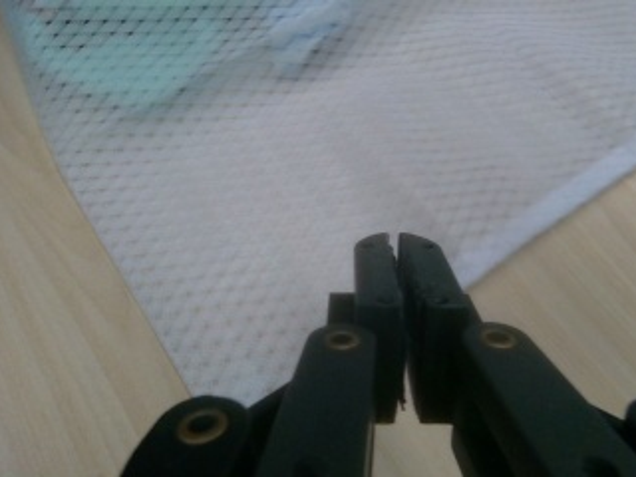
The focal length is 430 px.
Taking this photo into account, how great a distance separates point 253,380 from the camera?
0.147 m

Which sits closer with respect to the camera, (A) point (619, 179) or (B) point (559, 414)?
(B) point (559, 414)

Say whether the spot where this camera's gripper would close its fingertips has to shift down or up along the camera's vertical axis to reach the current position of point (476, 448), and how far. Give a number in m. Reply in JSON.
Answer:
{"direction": "down", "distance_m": 0.025}

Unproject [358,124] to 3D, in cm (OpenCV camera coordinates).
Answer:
(1.9, -5.1, 19.3)

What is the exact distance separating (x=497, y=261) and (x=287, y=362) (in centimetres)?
8.7

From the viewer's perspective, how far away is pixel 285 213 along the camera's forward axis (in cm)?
17.5

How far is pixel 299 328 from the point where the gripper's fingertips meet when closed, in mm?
55

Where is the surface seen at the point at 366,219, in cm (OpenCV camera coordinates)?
(2.0, -0.8, 17.2)

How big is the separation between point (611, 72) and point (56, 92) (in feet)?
0.863

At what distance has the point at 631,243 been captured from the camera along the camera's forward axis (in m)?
0.163

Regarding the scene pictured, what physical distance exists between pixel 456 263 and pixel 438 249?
0.075 m

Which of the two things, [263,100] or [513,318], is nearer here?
[513,318]

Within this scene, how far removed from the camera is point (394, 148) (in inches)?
7.34

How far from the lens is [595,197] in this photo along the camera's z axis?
172mm

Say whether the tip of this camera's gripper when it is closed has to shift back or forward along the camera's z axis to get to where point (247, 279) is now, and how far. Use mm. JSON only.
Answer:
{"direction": "forward", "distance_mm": 52}

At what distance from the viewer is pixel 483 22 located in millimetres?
213

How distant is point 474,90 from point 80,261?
0.601 ft

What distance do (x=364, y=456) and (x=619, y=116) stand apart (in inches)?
8.34

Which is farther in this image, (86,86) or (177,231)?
(86,86)

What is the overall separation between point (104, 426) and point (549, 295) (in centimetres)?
16.0

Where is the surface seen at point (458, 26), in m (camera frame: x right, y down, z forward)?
(0.071, -0.107, 0.213)

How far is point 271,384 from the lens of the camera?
5.74 inches

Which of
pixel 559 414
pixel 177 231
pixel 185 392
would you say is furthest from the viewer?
pixel 177 231

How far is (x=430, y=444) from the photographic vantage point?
0.445ft

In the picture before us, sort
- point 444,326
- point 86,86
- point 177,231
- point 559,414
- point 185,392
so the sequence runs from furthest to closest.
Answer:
point 86,86, point 177,231, point 185,392, point 444,326, point 559,414

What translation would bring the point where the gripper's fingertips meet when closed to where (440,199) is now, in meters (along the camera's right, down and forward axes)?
(0.032, -0.022, 0.063)

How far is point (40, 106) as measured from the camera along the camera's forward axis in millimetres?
204
